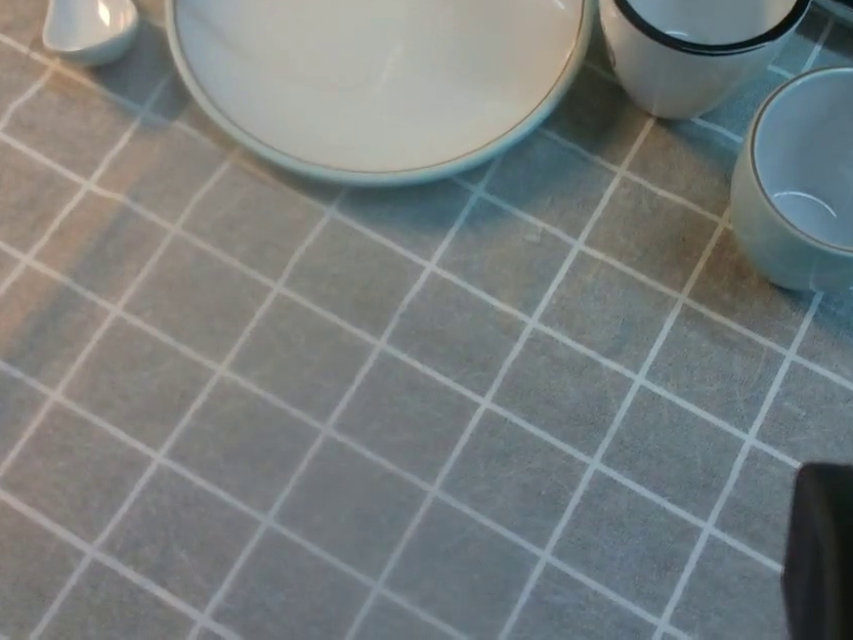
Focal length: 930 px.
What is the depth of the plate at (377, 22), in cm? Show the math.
Physical size ~ 17.3 cm
Edges: (171, 44), (587, 44)
Size in pixels = 587 - 171 = 416 px
Depth = focal length * physical size / size in pixels = 930 * 17.3 / 416 = 38.7 cm
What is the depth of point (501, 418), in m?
0.362
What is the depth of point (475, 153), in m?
0.374
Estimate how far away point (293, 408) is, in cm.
36.1
